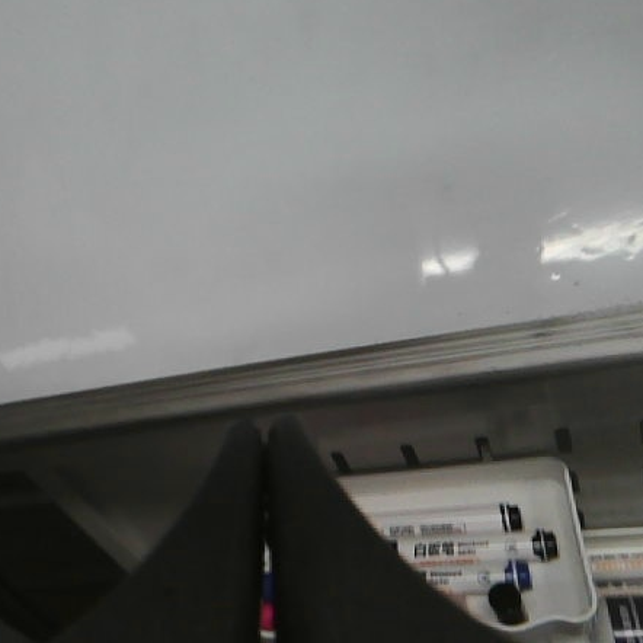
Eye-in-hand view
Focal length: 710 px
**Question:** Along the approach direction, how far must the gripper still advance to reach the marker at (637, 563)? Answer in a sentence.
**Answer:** Ignoring sideways offset, the marker at (637, 563) is ahead of the fingertips along the gripper's pointing direction by 9.3 inches.

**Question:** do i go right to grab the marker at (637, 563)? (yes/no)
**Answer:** yes

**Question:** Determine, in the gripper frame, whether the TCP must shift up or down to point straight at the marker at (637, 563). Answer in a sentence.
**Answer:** To aim directly at the marker at (637, 563), the end effector must shift, in its own frame, down.

